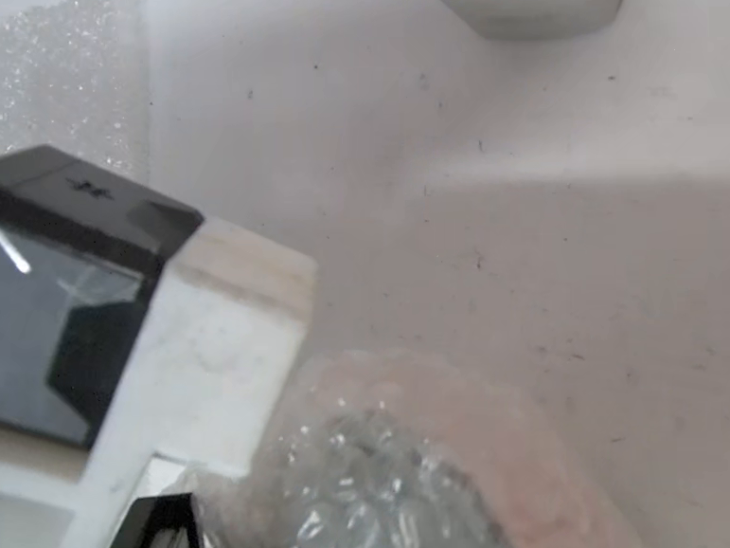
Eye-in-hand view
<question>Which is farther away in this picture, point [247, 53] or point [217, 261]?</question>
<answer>point [247, 53]</answer>
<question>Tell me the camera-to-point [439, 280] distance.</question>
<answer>0.204 meters</answer>
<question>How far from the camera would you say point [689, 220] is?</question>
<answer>0.146 meters</answer>
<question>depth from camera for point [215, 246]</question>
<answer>0.092 meters</answer>
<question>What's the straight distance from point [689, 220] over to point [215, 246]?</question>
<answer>0.112 meters</answer>
